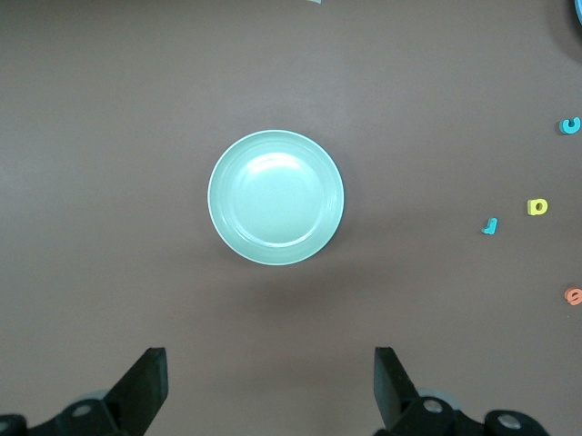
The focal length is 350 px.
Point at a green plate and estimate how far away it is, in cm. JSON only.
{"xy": [275, 196], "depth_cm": 52.6}
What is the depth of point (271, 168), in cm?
52.0
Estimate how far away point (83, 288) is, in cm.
56.3
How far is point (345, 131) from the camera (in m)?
0.52
